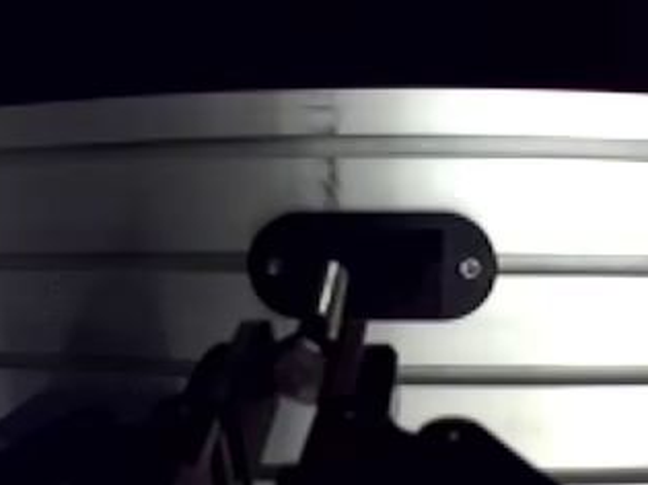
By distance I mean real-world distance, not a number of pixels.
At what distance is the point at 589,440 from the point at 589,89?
0.156 meters

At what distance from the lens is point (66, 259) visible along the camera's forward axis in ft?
1.195

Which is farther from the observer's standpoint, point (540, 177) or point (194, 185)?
point (194, 185)

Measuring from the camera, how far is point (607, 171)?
314 millimetres

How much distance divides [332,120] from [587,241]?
119mm

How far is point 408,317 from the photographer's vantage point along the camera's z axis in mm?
322

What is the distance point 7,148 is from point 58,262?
0.060 m

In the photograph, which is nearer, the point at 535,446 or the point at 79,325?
the point at 535,446

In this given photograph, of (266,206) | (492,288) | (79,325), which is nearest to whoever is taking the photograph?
(492,288)

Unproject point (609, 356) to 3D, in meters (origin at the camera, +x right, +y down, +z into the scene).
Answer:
(0.124, 0.050, 0.325)

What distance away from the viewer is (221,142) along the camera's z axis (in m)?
0.344

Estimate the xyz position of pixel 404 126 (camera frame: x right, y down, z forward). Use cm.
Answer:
(3.3, -4.8, 32.5)

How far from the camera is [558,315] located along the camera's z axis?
326 mm

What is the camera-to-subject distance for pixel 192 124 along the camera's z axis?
34.0cm

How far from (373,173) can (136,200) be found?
10.7cm

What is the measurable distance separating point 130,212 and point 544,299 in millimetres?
187

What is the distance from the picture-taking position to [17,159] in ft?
1.183

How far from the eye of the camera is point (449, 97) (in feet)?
1.052

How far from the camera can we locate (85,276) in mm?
359

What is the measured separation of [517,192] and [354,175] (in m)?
0.068

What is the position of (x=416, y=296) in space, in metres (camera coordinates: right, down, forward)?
(0.037, 0.022, 0.313)

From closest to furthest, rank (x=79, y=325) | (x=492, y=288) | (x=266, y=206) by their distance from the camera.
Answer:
(x=492, y=288)
(x=266, y=206)
(x=79, y=325)
